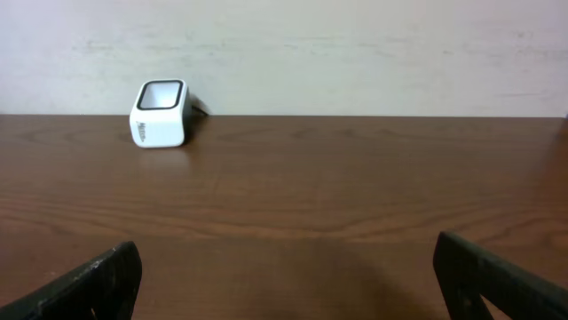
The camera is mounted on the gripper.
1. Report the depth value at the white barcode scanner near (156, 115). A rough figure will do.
46 centimetres.
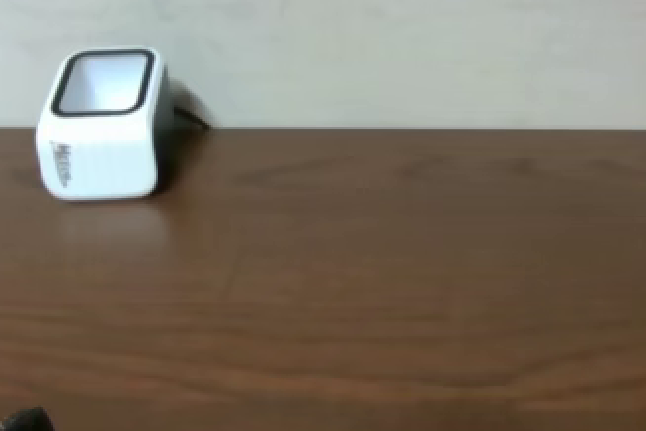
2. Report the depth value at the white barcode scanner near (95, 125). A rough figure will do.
46 centimetres.
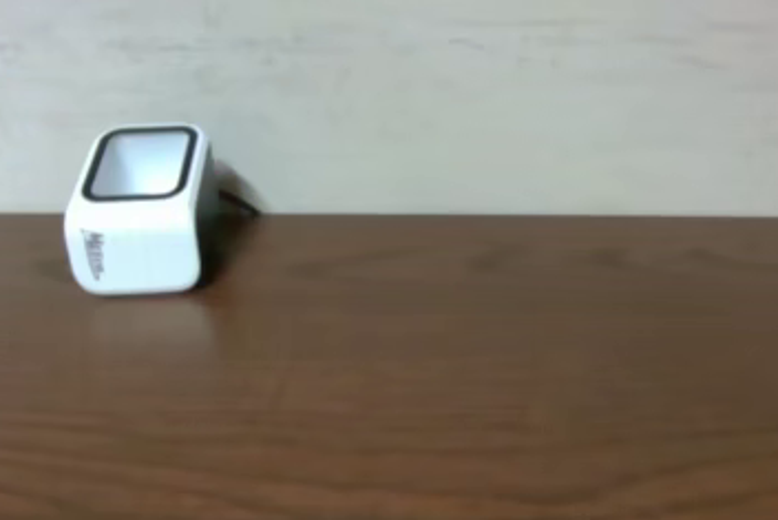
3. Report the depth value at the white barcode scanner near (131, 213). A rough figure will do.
46 centimetres.
